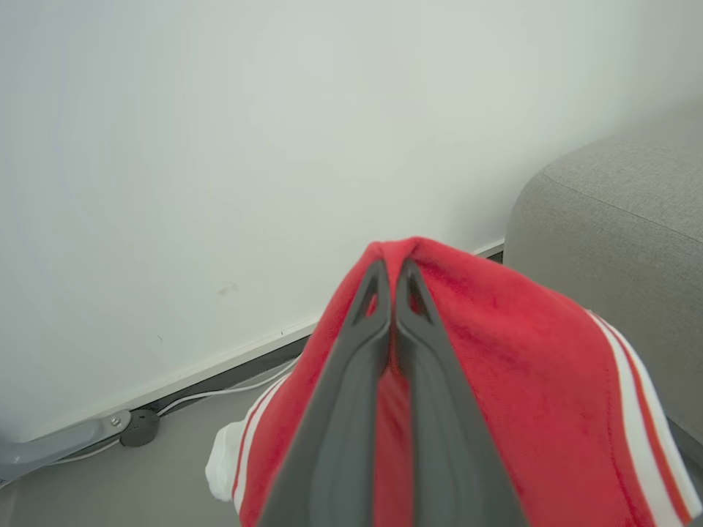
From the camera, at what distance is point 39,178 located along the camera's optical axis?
393 mm

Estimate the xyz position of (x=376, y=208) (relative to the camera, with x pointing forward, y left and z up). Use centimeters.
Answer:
(59.2, -4.2, 9.0)

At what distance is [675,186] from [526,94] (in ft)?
1.02

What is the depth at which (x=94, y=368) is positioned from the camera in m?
0.53

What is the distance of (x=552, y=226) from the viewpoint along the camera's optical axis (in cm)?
46.1

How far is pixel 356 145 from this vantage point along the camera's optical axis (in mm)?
520

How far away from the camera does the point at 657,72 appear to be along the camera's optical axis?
2.175 feet

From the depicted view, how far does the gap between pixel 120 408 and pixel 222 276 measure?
0.27 metres

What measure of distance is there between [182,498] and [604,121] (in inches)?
38.99

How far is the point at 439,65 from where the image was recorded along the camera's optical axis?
19.85 inches

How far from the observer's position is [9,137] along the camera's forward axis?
0.36 metres

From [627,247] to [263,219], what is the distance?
46.3cm

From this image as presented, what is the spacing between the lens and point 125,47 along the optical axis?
0.36 meters

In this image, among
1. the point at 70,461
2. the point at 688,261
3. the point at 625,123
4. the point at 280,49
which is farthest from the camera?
the point at 625,123

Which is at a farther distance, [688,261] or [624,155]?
[624,155]

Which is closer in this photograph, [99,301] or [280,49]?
[280,49]

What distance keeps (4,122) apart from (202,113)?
0.614 ft

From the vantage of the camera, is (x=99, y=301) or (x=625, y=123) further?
(x=625, y=123)

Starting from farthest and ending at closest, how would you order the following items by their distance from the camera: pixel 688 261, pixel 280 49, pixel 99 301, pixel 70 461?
pixel 70 461, pixel 99 301, pixel 280 49, pixel 688 261

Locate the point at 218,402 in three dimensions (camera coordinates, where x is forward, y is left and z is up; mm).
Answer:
(620, 222, -235)

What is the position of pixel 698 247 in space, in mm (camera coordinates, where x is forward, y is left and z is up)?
(317, -343, 15)

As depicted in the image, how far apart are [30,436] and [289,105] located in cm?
60.9

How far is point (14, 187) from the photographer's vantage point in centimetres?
38.7
